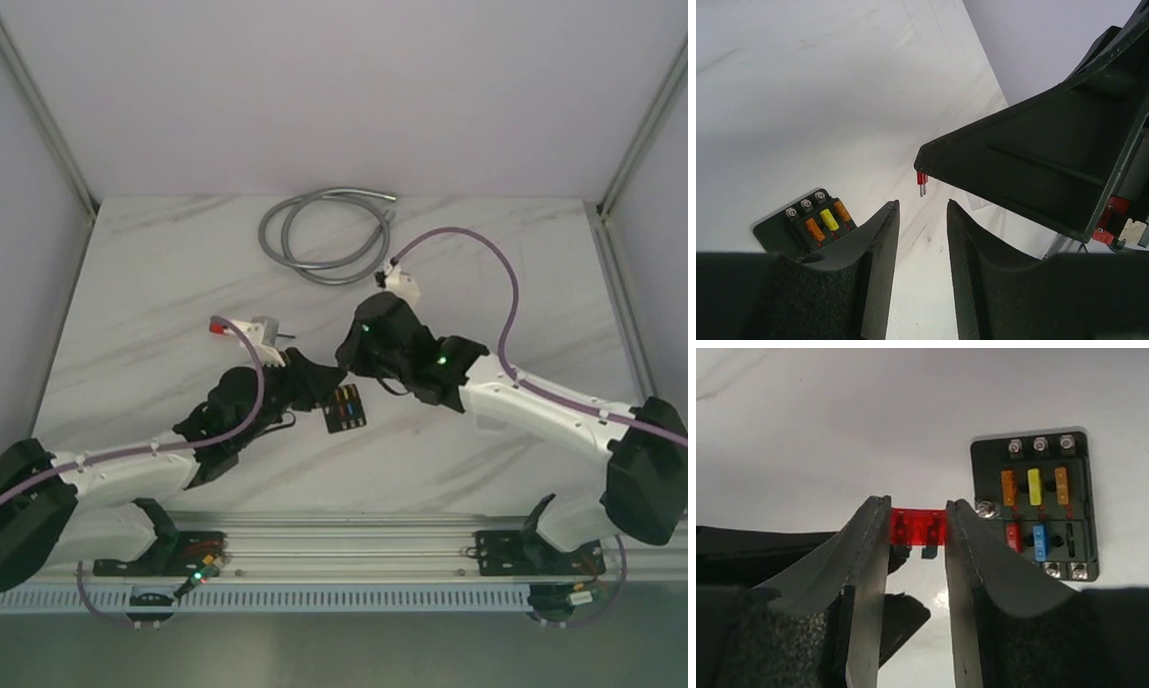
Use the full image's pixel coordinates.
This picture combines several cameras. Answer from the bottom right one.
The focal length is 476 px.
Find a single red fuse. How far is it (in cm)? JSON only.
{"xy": [914, 528], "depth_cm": 14.5}
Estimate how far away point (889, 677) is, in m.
0.342
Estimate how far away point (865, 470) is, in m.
0.338
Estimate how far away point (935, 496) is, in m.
0.311
